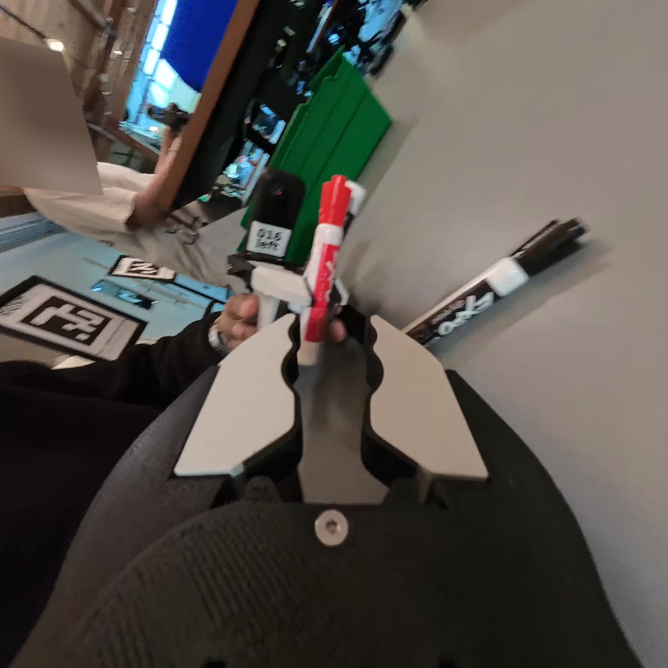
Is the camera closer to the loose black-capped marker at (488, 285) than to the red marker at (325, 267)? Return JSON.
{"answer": true}

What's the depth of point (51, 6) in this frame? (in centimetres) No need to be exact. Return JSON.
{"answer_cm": 329}

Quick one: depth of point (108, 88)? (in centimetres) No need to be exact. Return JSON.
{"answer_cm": 442}

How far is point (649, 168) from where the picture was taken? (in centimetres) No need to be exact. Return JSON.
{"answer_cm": 12}

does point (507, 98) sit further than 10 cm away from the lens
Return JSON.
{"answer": true}

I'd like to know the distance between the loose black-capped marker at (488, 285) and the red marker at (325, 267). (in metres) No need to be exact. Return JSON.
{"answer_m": 0.09}

